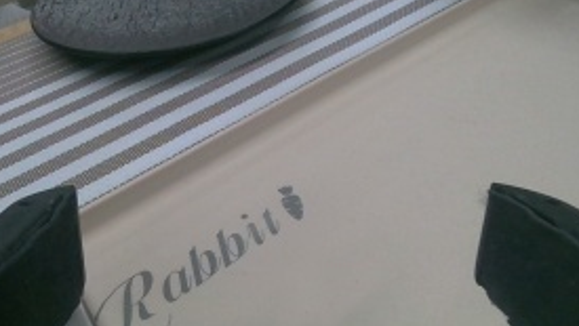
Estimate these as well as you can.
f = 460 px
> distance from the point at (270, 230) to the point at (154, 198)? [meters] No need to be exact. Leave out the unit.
0.06
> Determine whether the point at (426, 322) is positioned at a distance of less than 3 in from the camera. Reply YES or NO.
NO
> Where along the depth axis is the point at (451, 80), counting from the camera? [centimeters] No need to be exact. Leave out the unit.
26
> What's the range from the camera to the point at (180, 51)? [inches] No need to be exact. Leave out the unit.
10
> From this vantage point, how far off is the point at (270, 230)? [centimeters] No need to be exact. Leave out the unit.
19
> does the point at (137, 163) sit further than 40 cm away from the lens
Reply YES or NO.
NO
